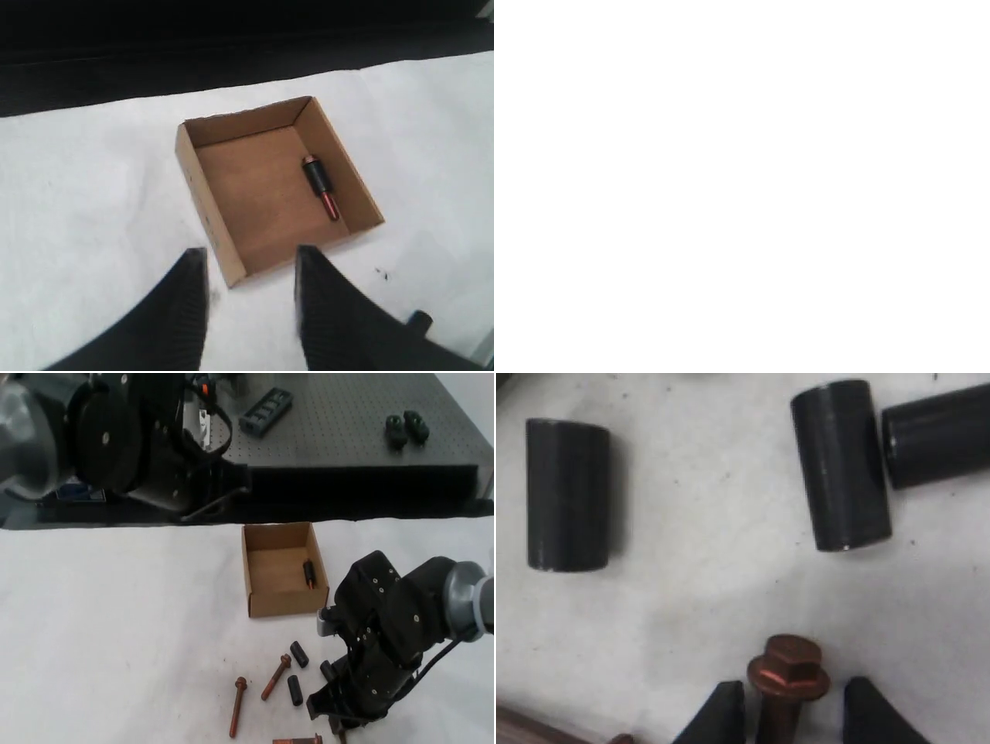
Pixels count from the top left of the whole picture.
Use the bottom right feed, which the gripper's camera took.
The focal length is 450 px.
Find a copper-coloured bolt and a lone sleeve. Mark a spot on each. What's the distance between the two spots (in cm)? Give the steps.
Copper-coloured bolt: at (776, 740), depth: about 11.0 cm
Lone sleeve: at (568, 495), depth: about 9.6 cm
Difference in the image plane: about 7.2 cm
Depth difference = 11.0 - 9.6 = 1.4 cm
Straight-line distance = sqrt(difference in the image plane^2 + depth difference^2) = sqrt(7.2^2 + 1.4^2) = 7.3 cm
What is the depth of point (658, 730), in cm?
12.2
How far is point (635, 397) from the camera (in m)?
0.106
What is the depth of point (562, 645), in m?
0.120
